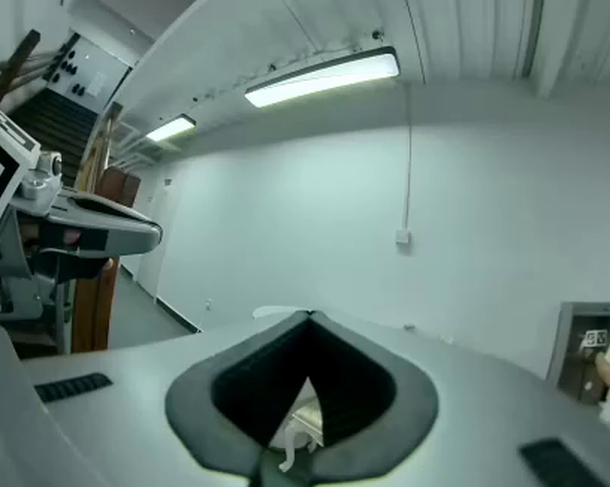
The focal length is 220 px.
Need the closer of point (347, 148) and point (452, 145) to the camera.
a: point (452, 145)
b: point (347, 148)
a
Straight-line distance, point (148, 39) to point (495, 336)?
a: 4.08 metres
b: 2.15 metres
a
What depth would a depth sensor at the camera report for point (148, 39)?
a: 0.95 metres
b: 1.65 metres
b
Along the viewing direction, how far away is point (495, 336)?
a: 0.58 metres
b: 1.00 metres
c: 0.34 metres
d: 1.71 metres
b
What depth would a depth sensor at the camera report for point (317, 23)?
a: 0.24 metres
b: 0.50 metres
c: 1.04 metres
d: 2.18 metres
c
